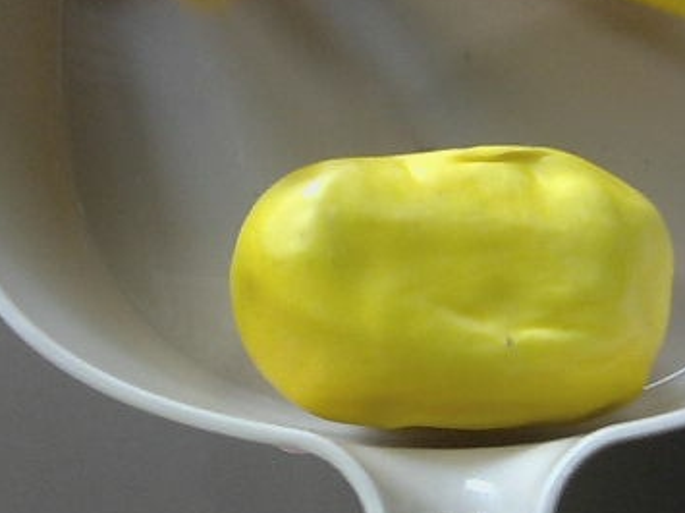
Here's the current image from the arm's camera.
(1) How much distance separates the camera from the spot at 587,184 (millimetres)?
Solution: Maybe 151 mm.
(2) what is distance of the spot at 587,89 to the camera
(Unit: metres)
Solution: It's about 0.21 m away.
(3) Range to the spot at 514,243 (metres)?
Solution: 0.15 m from the camera.
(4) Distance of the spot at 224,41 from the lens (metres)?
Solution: Roughly 0.22 m.
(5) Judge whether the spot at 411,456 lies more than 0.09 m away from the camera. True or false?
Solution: True
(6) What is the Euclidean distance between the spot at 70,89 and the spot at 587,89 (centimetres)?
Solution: approx 12 cm
